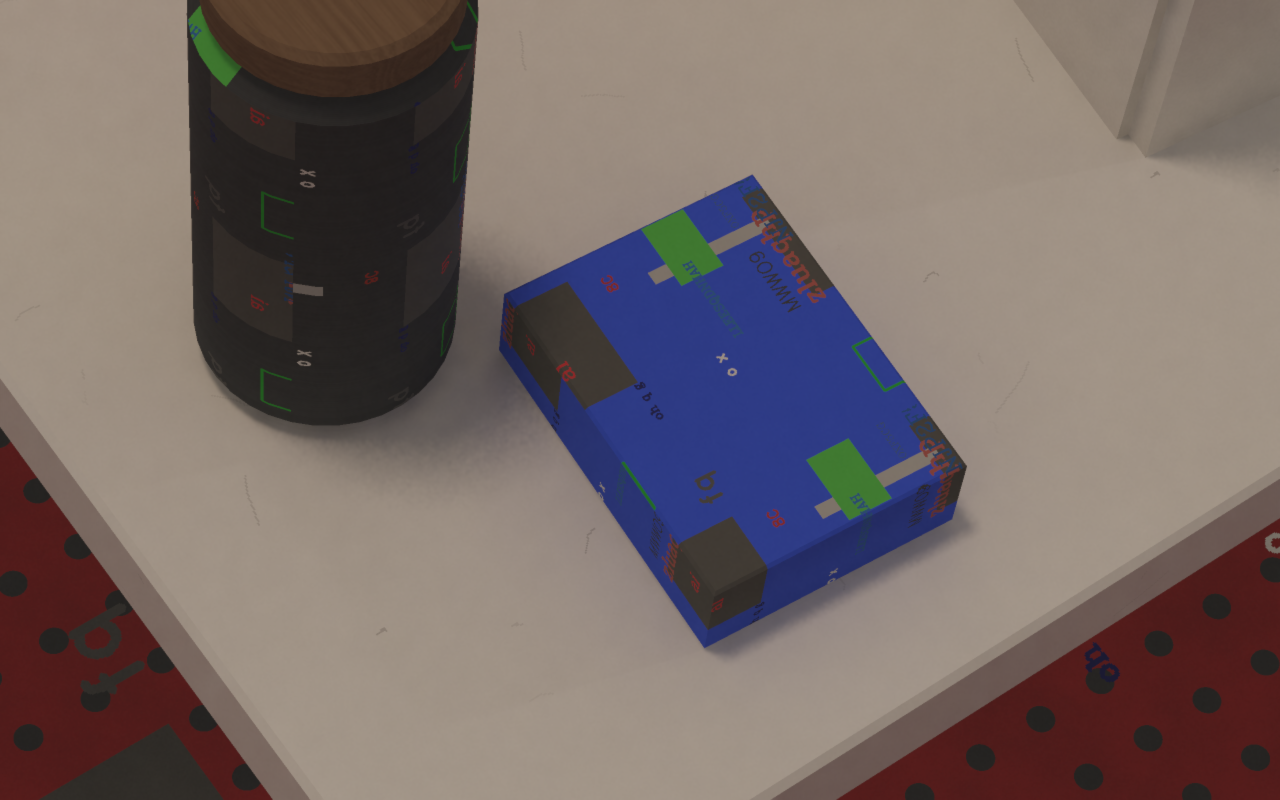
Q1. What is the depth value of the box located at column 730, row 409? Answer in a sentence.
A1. The box located at column 730, row 409 is at a depth of 1006 mm.

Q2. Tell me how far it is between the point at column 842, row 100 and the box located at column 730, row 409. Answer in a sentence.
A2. In the real scene, the point at column 842, row 100 and the box located at column 730, row 409 are separated by 114 mm, point to point.

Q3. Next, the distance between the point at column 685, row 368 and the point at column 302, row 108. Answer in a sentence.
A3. The point at column 685, row 368 and the point at column 302, row 108 are 138 mm apart.

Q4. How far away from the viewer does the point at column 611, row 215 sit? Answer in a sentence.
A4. The picture puts the point at column 611, row 215 at a depth of 1063 mm.

